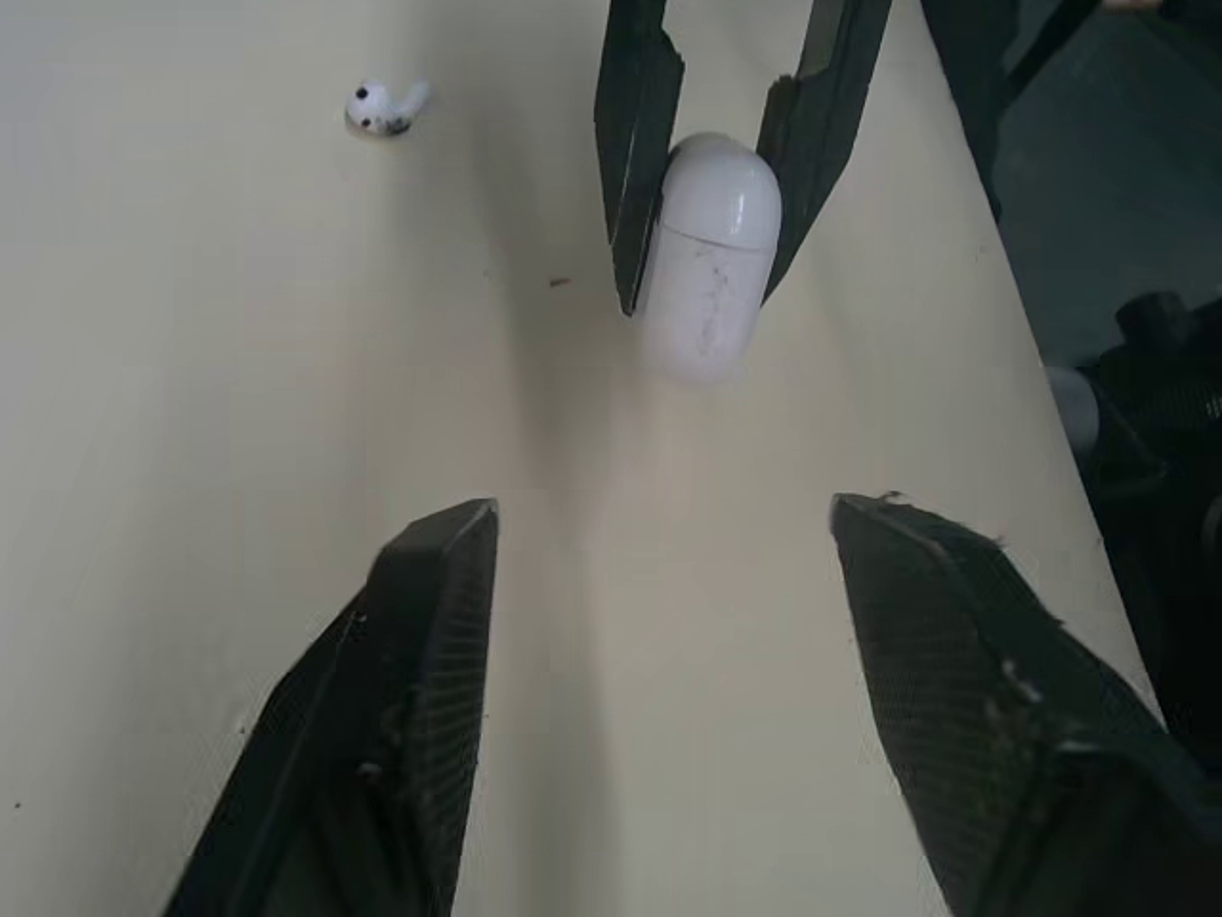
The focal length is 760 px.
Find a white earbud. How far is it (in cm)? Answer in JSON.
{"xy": [371, 109], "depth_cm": 23.1}
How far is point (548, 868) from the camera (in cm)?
15.6
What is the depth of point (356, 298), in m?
0.205
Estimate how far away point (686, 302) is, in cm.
13.1
